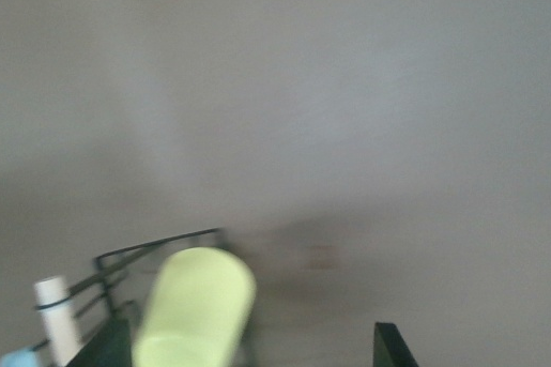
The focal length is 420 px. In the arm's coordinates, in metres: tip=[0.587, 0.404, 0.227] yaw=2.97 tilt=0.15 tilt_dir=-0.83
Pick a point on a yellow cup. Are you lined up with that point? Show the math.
Yellow cup: pixel (200, 301)
Going straight down, the gripper lands at: (298, 236)
Offset right in the picture ≈ -0.052 m
Offset up in the picture ≈ -0.019 m
Picture right, in the arm's axes = (cos(yaw), sin(yaw)) = (cos(2.97), sin(2.97)) = (-0.985, 0.171)
Picture up, in the arm's axes = (-sin(yaw), cos(yaw)) = (-0.171, -0.985)
Move = offset right × picture right + offset up × picture up = -0.052 × (-0.985, 0.171) + (-0.019) × (-0.171, -0.985) = (0.054, 0.010) m
Target = tip + move = (0.587, 0.404) + (0.054, 0.010) = (0.641, 0.414) m
Distance to move = √(0.054² + 0.010²) = 0.055 m
Lined up (within 0.02 m)? 0.055 ≥ 0.02, so no
